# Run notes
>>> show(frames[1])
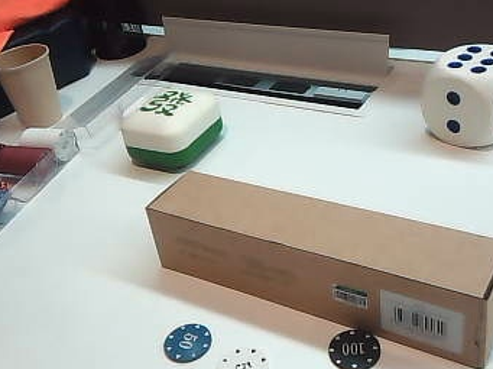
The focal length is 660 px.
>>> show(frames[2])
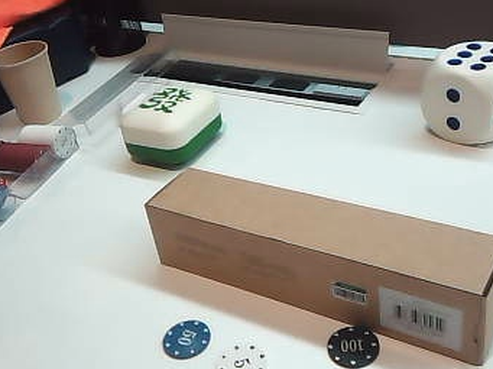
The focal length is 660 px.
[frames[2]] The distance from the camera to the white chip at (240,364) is 49.5 centimetres.
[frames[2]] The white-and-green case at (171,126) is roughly 11.6 centimetres across.
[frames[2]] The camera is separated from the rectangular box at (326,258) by 48.5 centimetres.
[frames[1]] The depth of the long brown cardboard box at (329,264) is 48.5 centimetres.
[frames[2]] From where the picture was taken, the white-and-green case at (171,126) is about 70.3 centimetres away.
